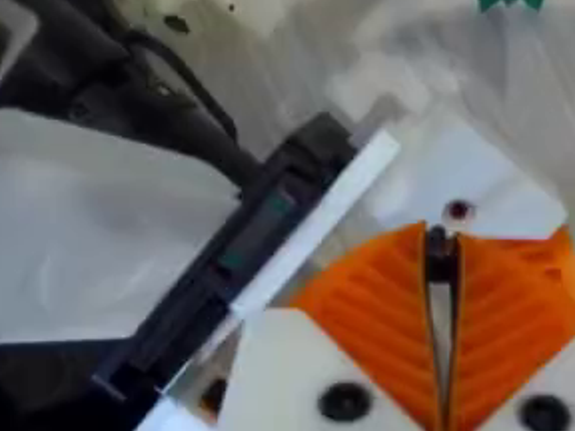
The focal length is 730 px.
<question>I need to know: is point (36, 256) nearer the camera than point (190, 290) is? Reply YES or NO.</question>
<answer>YES</answer>
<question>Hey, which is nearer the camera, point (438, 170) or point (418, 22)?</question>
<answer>point (438, 170)</answer>
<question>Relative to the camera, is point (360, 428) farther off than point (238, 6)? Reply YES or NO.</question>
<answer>NO</answer>
